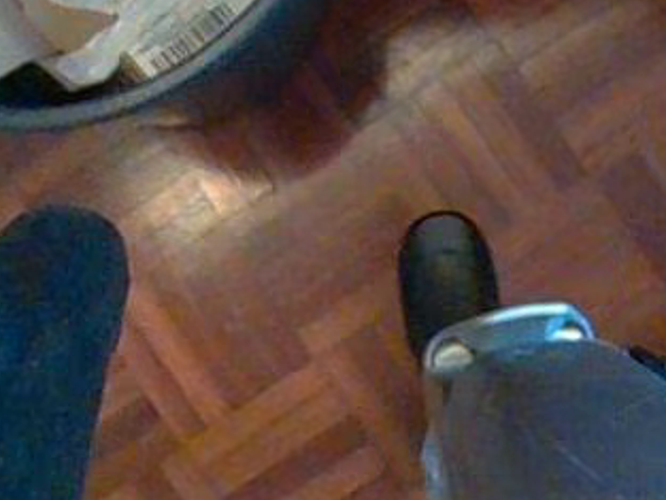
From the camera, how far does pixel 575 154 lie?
2.038ft

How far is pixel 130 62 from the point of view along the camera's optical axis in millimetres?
487

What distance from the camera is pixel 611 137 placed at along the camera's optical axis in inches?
24.37

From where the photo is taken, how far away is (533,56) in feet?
2.037

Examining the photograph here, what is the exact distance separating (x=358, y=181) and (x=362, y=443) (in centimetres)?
19.4

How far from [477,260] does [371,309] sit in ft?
0.285

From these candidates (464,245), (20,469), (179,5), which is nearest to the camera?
(20,469)

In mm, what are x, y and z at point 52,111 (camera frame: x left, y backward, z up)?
(120, -358, 59)

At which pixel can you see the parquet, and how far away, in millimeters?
(298,222), 639 millimeters

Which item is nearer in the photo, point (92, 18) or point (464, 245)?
point (92, 18)

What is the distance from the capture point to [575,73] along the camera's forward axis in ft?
2.032

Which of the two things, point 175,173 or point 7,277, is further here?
point 175,173

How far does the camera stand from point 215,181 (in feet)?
2.110

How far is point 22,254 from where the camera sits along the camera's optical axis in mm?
81

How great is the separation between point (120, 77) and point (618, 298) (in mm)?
382

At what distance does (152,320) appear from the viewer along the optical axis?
0.649m

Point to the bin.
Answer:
[298, 9]

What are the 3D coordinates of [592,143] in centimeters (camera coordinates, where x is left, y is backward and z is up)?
(-18.9, -62.0, 7.8)

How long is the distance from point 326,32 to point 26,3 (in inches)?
8.82
